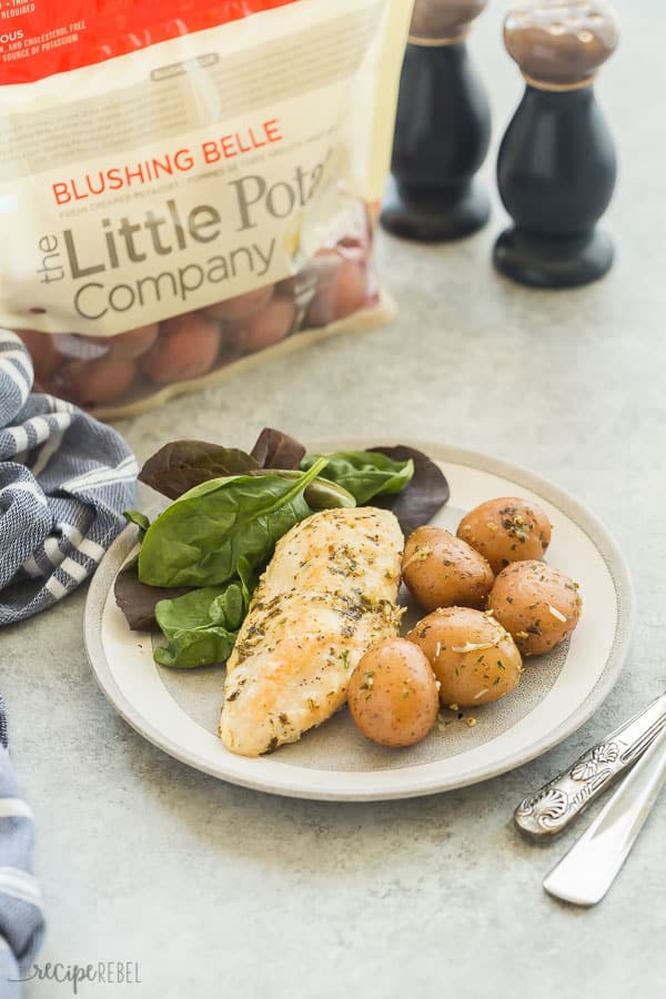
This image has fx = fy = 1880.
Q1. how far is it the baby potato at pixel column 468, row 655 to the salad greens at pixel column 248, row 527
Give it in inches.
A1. 6.0 inches.

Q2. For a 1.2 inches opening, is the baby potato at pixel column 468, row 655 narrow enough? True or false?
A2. False.

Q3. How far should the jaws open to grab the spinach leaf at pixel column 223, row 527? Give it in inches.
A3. 1.9 inches.

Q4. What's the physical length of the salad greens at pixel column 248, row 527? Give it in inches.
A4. 6.6 inches.

